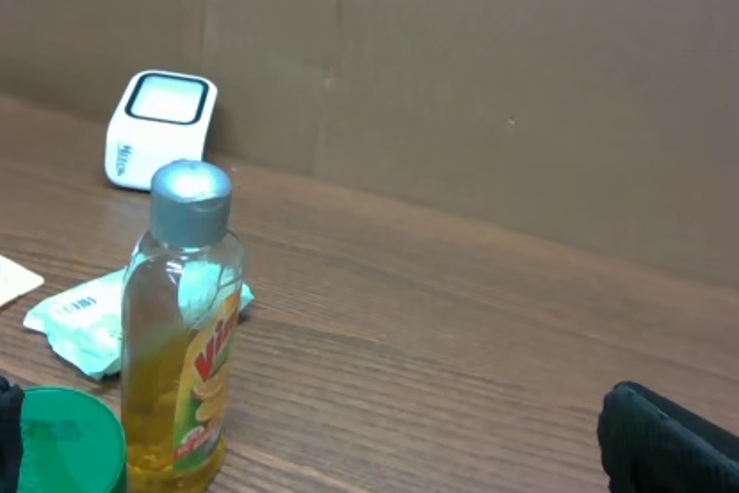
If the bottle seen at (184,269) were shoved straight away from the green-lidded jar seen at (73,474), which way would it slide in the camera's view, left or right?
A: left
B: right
B
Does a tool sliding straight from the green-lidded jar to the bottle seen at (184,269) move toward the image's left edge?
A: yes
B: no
B
